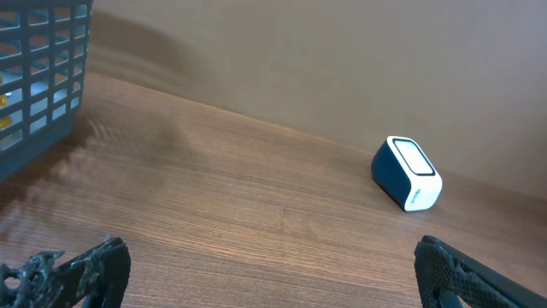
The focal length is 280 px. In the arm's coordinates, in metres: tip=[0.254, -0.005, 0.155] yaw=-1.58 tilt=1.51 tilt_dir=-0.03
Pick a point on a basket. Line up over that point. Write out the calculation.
Basket: at (44, 25)
Where the gripper would land: below the image
Gap right in the image: about -0.221 m
Gap up in the image: about 0.217 m
Image right, in the arm's axes = (cos(yaw), sin(yaw)) = (cos(-1.58), sin(-1.58)) = (-0.009, -1.000)
Image up, in the arm's axes = (-sin(yaw), cos(yaw)) = (1.000, -0.009)
Move = gap right * image right + gap up * image up = -0.221 * (-0.009, -1.000) + 0.217 * (1.000, -0.009) = (0.219, 0.219) m
New position = tip + move = (0.254, -0.005) + (0.219, 0.219) = (0.473, 0.214) m
Distance to move = sqrt(0.219^2 + 0.219^2) = 0.310 m
Lined up already (within 0.02 m)? 0.310 >= 0.02, so no
